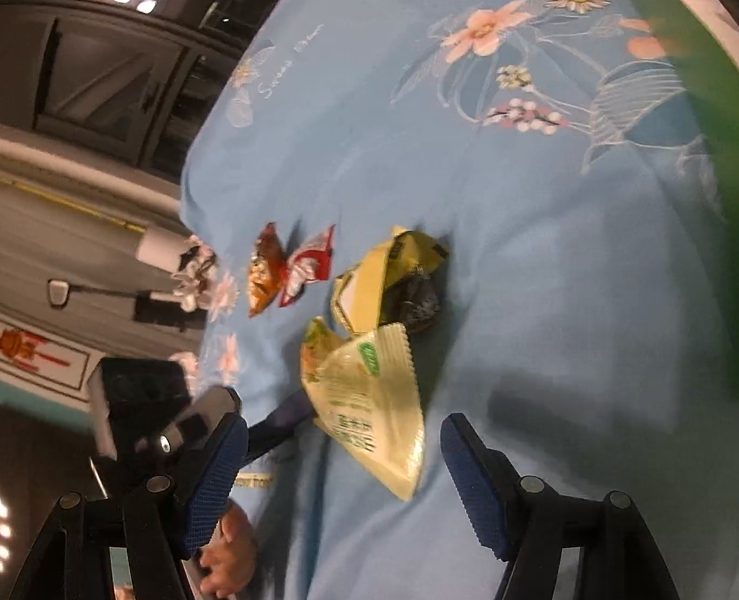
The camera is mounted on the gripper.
Input: How much distance separates the camera from the red bag at column 311, row 266, in cm? Round it. Say it as you would aloud.
Output: Twenty-nine centimetres
Input: In terms of distance from the camera, does the orange bag at column 265, row 274 exceed point column 501, row 484?
Output: Yes
Input: quick check: point column 279, row 172 or point column 307, row 409 closer to cam?
Output: Point column 307, row 409
